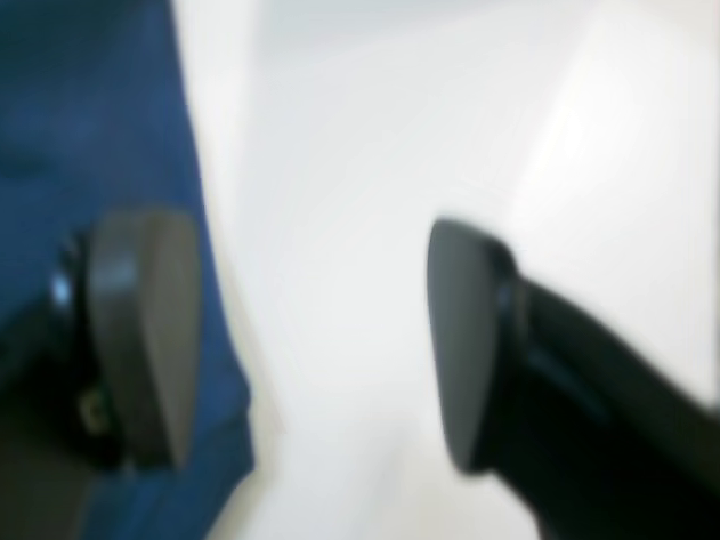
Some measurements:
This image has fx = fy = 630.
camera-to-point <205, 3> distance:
21 cm
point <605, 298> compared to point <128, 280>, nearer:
Point <128, 280>
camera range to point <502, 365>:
8 cm
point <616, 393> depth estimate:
7 cm
